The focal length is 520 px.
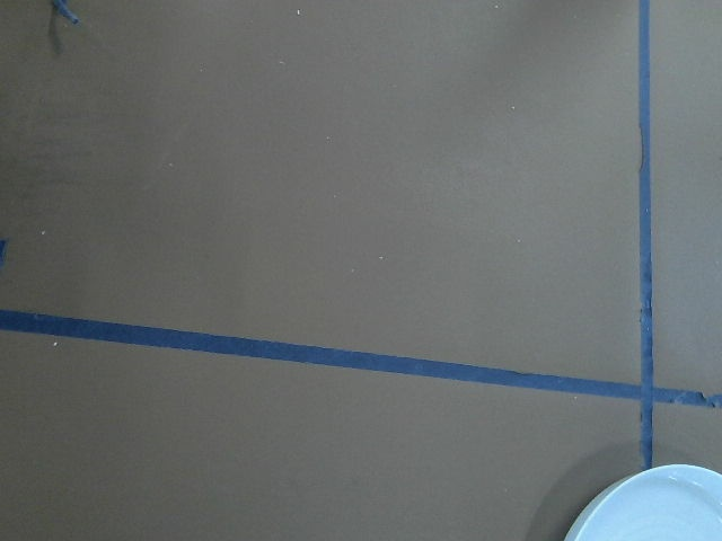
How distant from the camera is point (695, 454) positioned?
35.7 cm

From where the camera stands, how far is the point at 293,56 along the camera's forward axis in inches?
12.68

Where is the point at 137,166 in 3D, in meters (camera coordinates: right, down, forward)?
(-0.123, -0.059, 0.288)

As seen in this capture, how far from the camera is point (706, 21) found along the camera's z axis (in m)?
0.424

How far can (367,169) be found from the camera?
323 millimetres

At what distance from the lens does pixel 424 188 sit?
0.332m

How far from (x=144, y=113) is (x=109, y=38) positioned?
0.047 metres

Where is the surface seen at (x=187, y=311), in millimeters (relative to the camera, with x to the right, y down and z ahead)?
(-94, 20, 283)

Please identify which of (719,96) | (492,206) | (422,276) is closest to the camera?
(422,276)

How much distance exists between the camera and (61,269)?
270 mm

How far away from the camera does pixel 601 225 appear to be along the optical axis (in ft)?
1.194

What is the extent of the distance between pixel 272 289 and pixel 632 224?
25.7 cm

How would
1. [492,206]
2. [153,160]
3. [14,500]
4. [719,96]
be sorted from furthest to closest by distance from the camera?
[719,96] → [492,206] → [153,160] → [14,500]

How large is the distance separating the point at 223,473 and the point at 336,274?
124 millimetres

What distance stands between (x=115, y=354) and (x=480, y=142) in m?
0.254

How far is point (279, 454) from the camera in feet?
0.932

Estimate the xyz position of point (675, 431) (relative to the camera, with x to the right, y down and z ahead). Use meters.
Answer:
(0.213, 0.107, 0.356)

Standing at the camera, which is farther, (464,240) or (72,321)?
(464,240)

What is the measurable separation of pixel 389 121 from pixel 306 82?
0.057m

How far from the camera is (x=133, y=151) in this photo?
11.35 inches

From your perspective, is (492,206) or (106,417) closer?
(106,417)

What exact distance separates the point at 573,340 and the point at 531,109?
0.526ft
